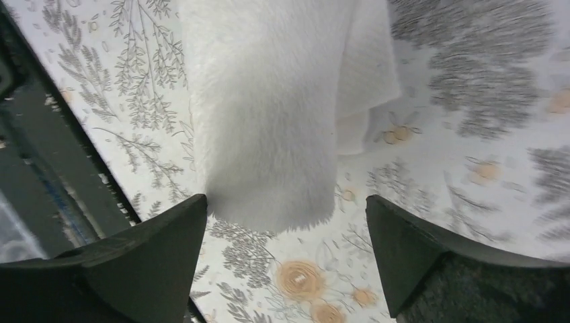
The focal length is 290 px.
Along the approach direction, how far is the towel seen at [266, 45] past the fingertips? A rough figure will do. 4 centimeters.
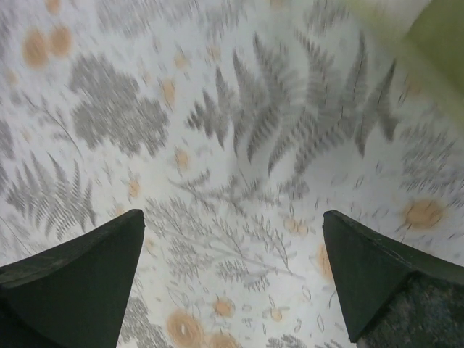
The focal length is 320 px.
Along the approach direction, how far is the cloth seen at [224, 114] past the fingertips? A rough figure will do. 11 centimeters.
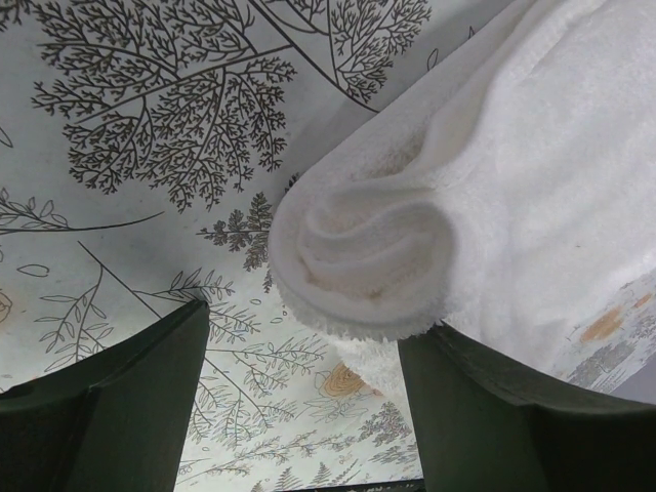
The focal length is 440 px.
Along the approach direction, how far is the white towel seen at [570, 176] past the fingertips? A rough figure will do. 5 centimeters.
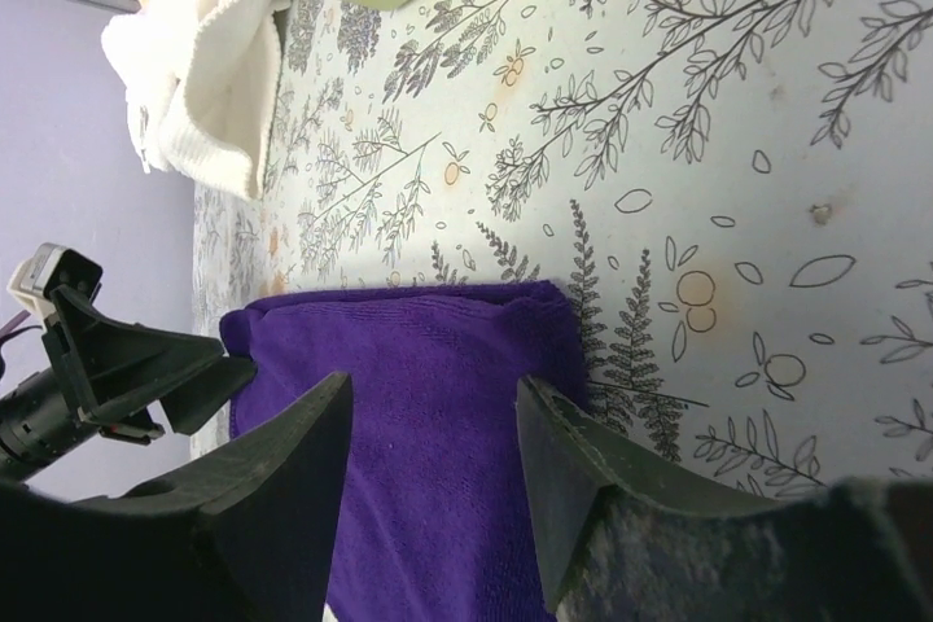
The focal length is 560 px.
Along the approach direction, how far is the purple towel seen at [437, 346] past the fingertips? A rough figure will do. 3 centimeters.
